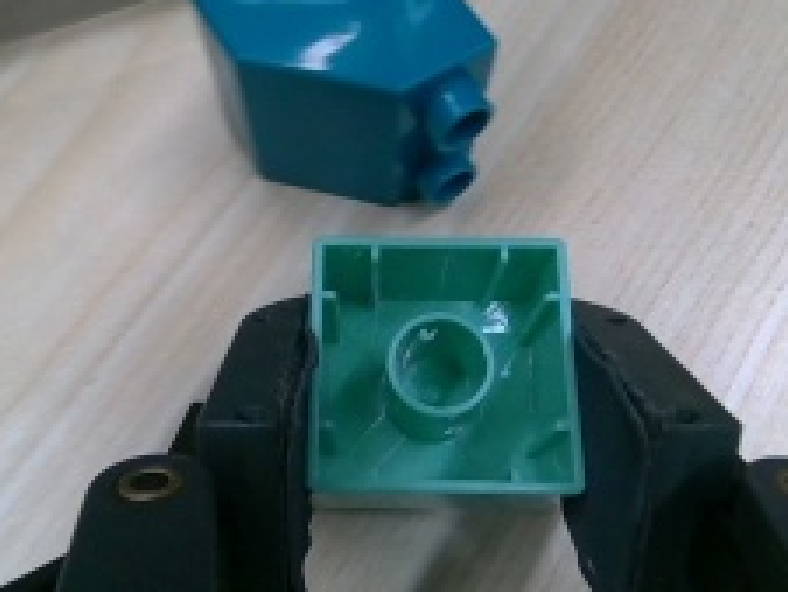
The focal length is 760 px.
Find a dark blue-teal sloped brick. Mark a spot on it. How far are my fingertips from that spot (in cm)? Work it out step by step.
Where the fingertips would meet: pixel (436, 369), depth: about 11.2 cm
Dark blue-teal sloped brick: pixel (355, 54), depth: about 10.1 cm
Forward = object depth - fingertip depth = 10.1 - 11.2 = -1.1 cm
Right of the fingertips: about -1.2 cm
Down from the fingertips: about -4.3 cm
Distance = sqrt(forward^2 + right^2 + down^2) = sqrt((-1.1)^2 + (-1.2)^2 + (-4.3)^2) = 4.6 cm
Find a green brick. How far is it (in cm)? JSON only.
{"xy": [443, 387], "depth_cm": 9.1}
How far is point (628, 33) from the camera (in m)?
0.14
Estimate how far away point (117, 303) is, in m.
0.12
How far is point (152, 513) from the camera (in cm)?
6.5
